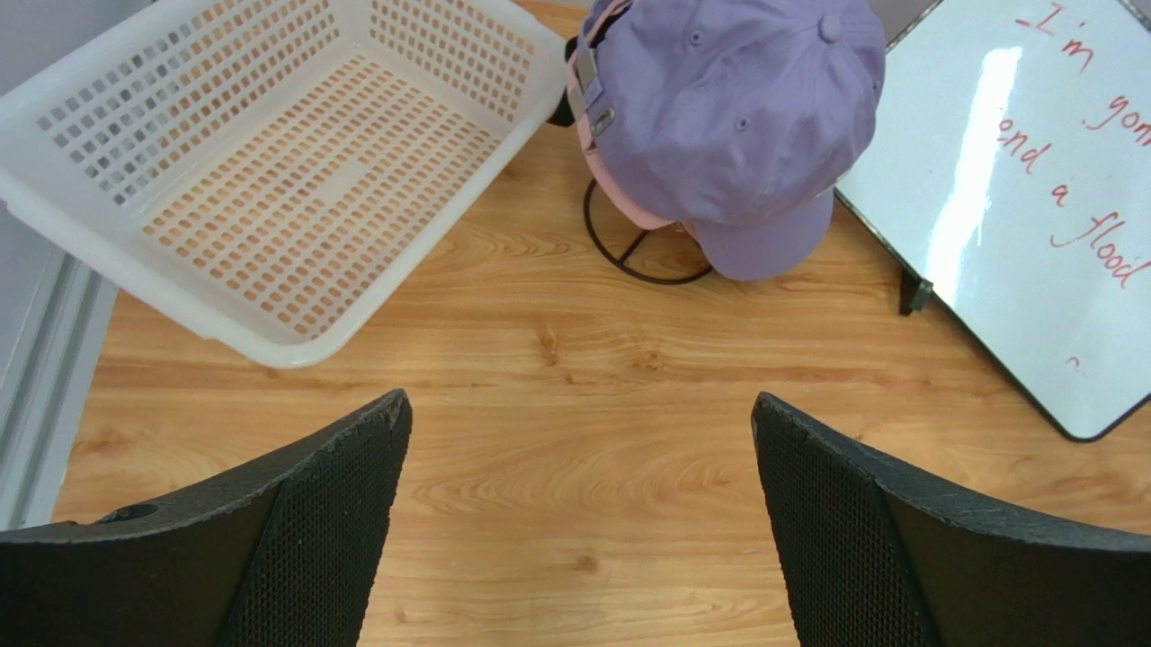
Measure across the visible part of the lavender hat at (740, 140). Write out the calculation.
True span ≈ 18.2 cm
Edge pixels: (581, 140), (870, 140)
Apparent span = 870 - 581 = 289 px
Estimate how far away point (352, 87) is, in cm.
53.9
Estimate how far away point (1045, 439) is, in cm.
56.2
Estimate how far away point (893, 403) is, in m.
0.54
